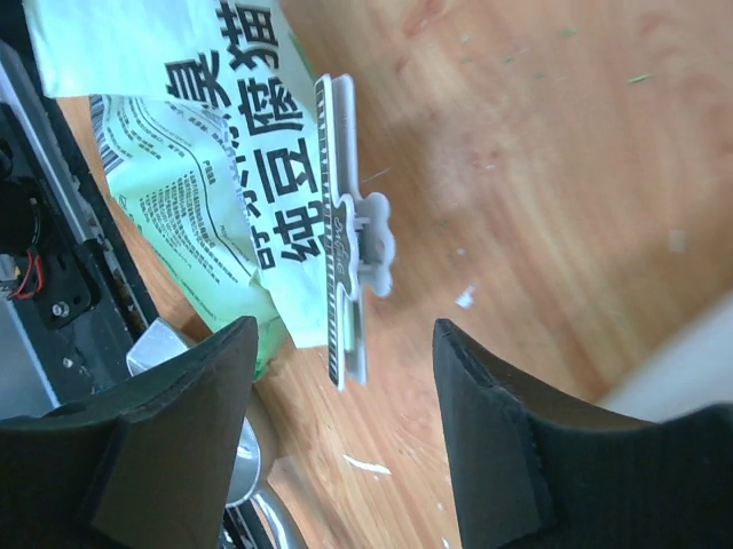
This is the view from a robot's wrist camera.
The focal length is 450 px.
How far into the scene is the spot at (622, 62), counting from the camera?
approx. 22.5 centimeters

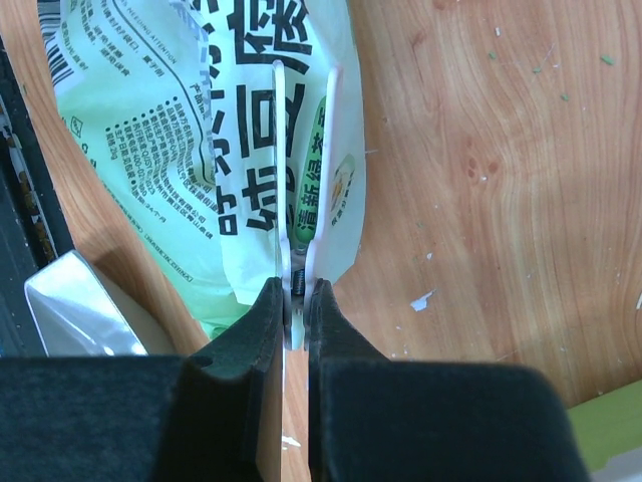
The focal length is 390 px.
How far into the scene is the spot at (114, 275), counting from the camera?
approx. 27.4 centimeters

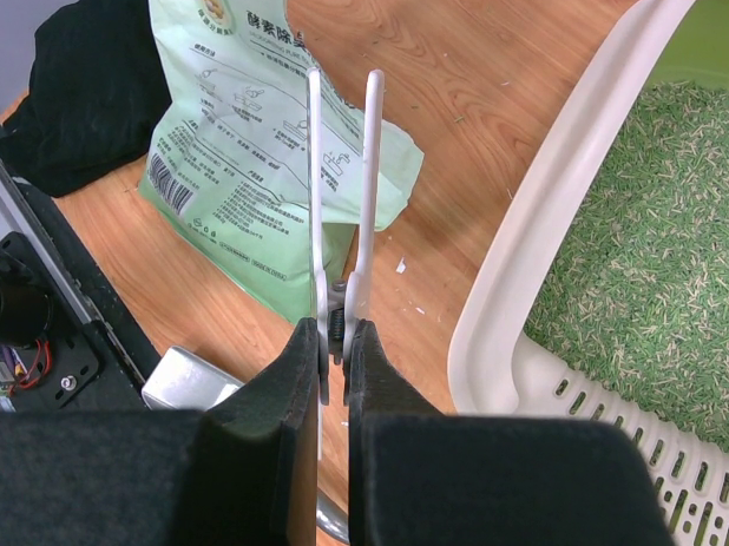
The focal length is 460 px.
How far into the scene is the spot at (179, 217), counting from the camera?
approx. 38.6 centimeters

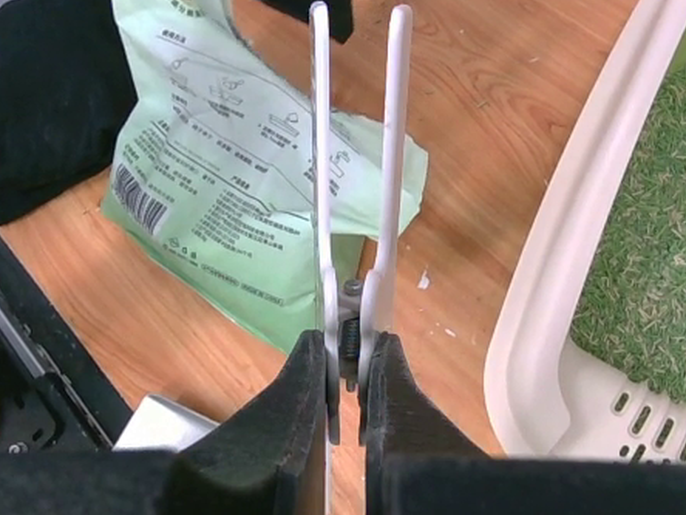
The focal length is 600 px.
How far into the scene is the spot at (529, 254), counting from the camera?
approx. 33.3 centimeters

